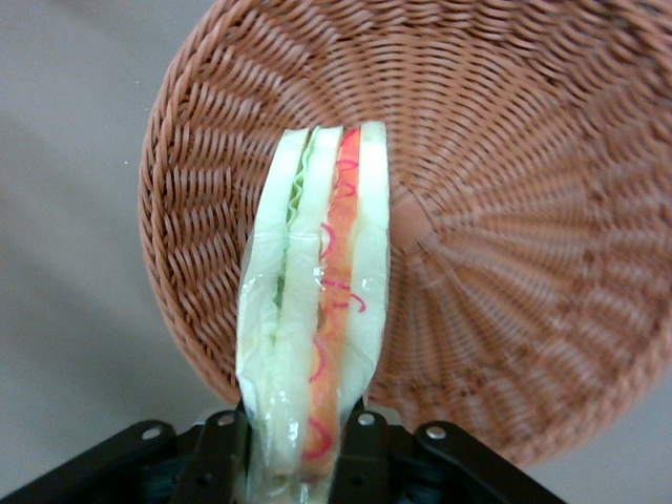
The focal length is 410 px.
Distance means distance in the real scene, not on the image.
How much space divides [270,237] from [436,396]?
6.69 inches

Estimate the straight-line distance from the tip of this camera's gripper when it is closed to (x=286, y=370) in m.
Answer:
0.040

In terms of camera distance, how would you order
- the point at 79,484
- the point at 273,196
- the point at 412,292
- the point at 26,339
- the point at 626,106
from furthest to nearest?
the point at 26,339 > the point at 412,292 > the point at 626,106 > the point at 273,196 > the point at 79,484

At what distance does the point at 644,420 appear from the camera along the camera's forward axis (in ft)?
0.874

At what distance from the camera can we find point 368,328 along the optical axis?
0.137 meters

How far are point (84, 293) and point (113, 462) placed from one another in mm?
244

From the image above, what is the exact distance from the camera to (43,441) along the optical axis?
33.3cm

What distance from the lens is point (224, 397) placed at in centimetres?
23.9

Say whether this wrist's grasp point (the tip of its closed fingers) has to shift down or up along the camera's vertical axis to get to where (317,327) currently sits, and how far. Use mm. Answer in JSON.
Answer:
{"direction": "up", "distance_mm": 29}

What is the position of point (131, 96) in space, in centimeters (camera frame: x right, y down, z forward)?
(-13.6, -10.6, 26.5)

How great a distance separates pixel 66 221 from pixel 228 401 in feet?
0.585

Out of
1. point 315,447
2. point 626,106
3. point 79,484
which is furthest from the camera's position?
point 626,106

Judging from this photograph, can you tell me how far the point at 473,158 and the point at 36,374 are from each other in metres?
0.361

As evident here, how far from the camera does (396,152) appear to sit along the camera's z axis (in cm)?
23.8

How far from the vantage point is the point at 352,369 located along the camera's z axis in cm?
13.2

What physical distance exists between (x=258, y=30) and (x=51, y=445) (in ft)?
1.168

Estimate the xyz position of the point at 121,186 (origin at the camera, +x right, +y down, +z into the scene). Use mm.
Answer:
(-150, -49, 279)

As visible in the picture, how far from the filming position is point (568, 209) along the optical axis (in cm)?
23.1

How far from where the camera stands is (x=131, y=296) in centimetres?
29.6

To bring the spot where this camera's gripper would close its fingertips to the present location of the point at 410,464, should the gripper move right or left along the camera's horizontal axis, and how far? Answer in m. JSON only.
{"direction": "right", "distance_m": 0.031}

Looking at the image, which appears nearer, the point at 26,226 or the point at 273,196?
the point at 273,196

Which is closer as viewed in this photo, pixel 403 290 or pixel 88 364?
pixel 403 290

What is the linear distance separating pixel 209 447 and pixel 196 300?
0.495 feet

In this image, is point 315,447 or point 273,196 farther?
point 273,196

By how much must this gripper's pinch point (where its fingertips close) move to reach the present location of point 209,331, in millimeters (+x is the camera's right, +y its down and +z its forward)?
(-66, -8, 81)

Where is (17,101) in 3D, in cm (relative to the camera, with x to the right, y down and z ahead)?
(-21.9, -10.6, 27.6)

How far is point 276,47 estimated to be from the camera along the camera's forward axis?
0.724 ft
